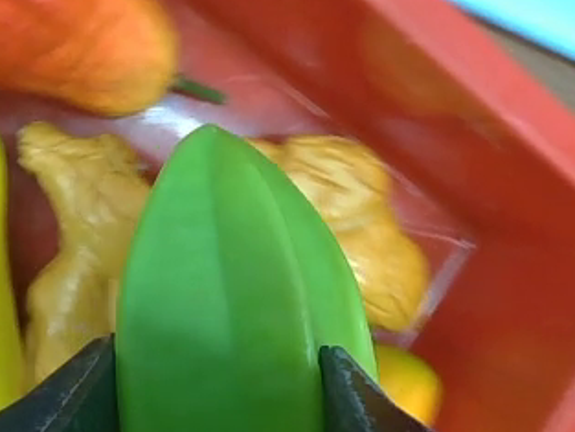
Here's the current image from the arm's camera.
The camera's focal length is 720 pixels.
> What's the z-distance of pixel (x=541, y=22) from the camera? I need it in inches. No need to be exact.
10 in.
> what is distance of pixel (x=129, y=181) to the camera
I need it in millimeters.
202 mm.
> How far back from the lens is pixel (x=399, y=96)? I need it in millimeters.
196 mm.
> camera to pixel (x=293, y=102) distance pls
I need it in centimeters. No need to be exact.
23 cm.
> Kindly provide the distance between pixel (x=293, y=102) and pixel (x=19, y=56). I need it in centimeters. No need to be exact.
9 cm.
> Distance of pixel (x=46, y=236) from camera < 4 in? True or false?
False.
